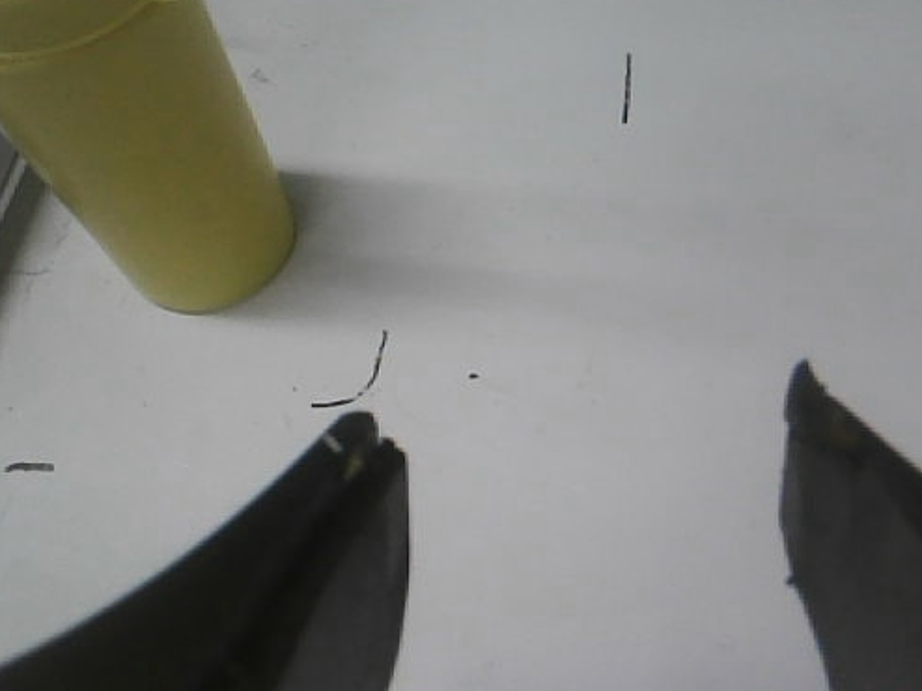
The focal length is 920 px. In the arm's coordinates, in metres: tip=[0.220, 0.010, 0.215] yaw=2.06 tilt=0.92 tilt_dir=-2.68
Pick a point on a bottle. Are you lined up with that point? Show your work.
Bottle: pixel (120, 96)
Where the gripper would land if it went straight down: (577, 671)
Error right in the image: about -0.114 m
Error up in the image: about 0.116 m
Image right, in the arm's axes = (cos(yaw), sin(yaw)) = (cos(2.06), sin(2.06)) = (-0.470, 0.883)
Image up, in the arm's axes = (-sin(yaw), cos(yaw)) = (-0.883, -0.470)
Move = error right * image right + error up * image up = -0.114 * (-0.470, 0.883) + 0.116 * (-0.883, -0.470) = (-0.049, -0.155) m
Goal = tip + move = (0.220, 0.010) + (-0.049, -0.155) = (0.171, -0.145) m
Length of the move = sqrt((-0.049)^2 + (-0.155)^2) = 0.163 m
Lined up (within 0.02 m)? 0.163 >= 0.02, so no
